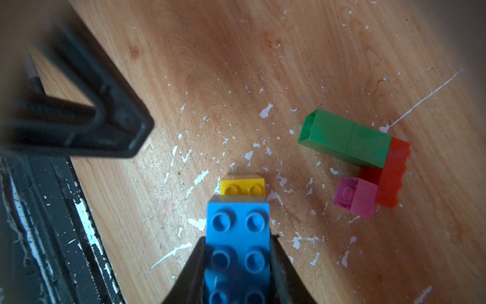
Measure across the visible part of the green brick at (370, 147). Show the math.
Real size ≈ 3.8 cm
Endpoints: (349, 141), (387, 153)
Apparent size = √((387 - 349)² + (153 - 141)²) = 40 px
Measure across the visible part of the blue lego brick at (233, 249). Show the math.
Real size ≈ 3.1 cm
Endpoints: (206, 249), (269, 249)
Apparent size = 269 - 206 = 63 px
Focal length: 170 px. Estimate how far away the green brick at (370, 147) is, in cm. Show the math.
Distance from the camera = focal length × real size / apparent size = 170 × 3.8 / 40 = 16.1 cm
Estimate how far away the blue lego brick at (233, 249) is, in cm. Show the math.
Distance from the camera = focal length × real size / apparent size = 170 × 3.1 / 63 = 8.4 cm
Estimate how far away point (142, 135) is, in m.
0.066
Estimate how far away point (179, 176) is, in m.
0.194
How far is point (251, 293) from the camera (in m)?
0.077
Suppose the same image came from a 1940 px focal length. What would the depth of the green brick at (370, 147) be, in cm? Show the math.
Distance from the camera = focal length × real size / apparent size = 1940 × 3.8 / 40 = 184.3 cm
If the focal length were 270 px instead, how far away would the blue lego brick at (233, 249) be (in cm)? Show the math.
Distance from the camera = focal length × real size / apparent size = 270 × 3.1 / 63 = 13.3 cm
